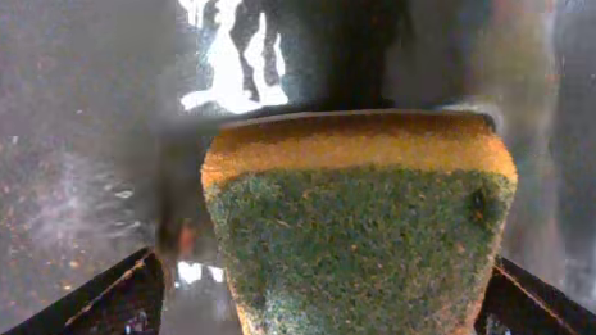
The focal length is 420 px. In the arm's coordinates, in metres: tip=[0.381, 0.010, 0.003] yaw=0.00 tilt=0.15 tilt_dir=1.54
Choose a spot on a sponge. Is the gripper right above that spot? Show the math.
Sponge: at (358, 199)
Where the gripper would land: (314, 271)
Offset right in the picture ≈ 0.006 m
Offset up in the picture ≈ 0.030 m
Picture right, in the arm's axes = (cos(yaw), sin(yaw)) = (cos(0.00), sin(0.00)) = (1.000, 0.000)
Picture up, in the arm's axes = (-sin(yaw), cos(yaw)) = (0.000, 1.000)
Move = offset right × picture right + offset up × picture up = 0.006 × (1.000, 0.000) + 0.030 × (0.000, 1.000) = (0.006, 0.030) m
New position = tip + move = (0.381, 0.010) + (0.006, 0.030) = (0.387, 0.040) m
Distance to move = √(0.006² + 0.030²) = 0.031 m
Lined up (within 0.02 m)? 0.031 ≥ 0.02, so no
